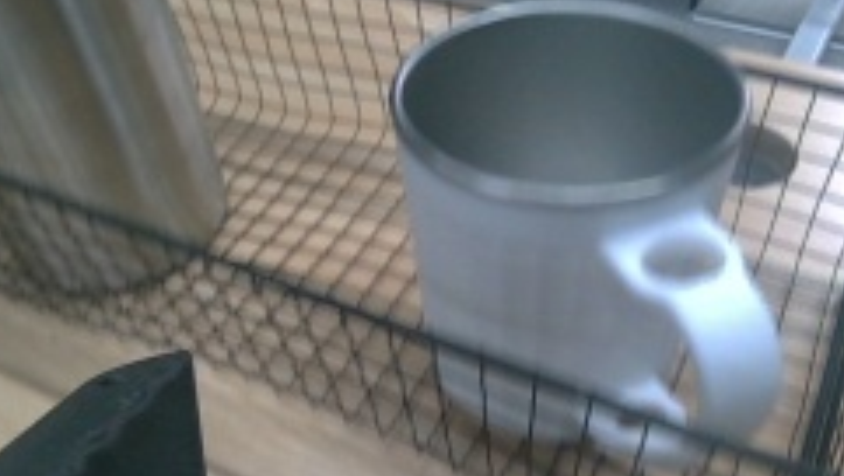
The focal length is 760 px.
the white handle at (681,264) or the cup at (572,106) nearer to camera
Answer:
white handle
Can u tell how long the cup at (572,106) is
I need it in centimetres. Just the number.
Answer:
12.6
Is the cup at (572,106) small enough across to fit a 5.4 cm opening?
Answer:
nope
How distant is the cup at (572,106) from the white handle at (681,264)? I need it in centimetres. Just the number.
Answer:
8.6
